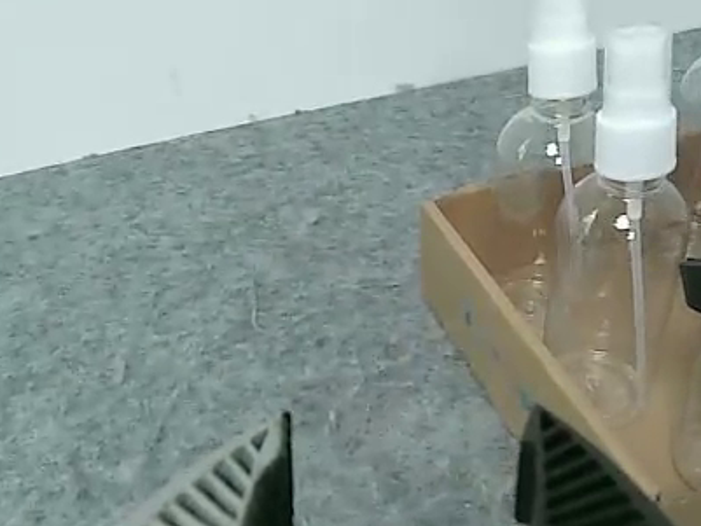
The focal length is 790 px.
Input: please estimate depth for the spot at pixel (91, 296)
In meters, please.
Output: 0.329
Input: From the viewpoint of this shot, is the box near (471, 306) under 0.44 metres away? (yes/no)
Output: Yes
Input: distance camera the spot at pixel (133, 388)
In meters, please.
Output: 0.289
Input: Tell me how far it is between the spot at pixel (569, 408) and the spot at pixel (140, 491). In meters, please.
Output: 0.140
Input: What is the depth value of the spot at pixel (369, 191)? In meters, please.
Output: 0.368
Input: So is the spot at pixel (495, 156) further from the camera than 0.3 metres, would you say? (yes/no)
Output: Yes
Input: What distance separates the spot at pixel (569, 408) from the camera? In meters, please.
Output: 0.216
